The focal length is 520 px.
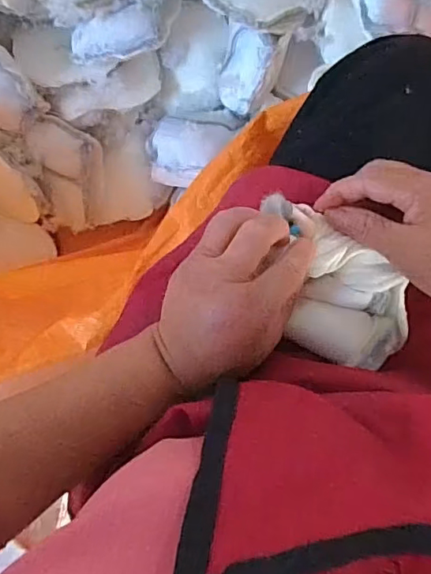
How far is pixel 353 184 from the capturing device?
34.6 cm

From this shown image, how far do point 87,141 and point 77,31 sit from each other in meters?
0.146

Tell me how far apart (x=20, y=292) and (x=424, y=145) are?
0.477 metres

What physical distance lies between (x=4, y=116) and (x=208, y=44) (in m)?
0.297

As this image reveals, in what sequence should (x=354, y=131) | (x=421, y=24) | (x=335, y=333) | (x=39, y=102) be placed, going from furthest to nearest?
(x=39, y=102), (x=421, y=24), (x=354, y=131), (x=335, y=333)

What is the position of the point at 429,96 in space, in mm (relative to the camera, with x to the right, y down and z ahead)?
(185, -165, 436)

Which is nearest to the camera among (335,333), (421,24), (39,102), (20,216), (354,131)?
(335,333)

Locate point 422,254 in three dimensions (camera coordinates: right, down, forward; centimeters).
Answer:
(12.9, -2.1, 32.2)

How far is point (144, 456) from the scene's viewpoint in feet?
0.977

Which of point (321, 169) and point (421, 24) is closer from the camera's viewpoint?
point (321, 169)

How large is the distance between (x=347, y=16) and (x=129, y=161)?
36.3 cm

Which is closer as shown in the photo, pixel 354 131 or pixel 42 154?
pixel 354 131

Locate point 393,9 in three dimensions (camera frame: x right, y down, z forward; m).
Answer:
(0.204, -0.318, 0.568)

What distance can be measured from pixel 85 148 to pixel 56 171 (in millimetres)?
54

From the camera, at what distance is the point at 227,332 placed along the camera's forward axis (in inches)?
12.82

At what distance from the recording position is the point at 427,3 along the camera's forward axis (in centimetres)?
56.9

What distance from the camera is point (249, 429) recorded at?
263 mm

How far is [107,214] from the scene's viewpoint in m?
0.788

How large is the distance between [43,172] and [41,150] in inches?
1.21

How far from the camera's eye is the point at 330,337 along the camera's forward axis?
14.25 inches

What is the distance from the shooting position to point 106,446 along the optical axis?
0.343 metres

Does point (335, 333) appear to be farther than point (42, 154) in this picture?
No

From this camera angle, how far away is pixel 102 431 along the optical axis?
34.4 cm
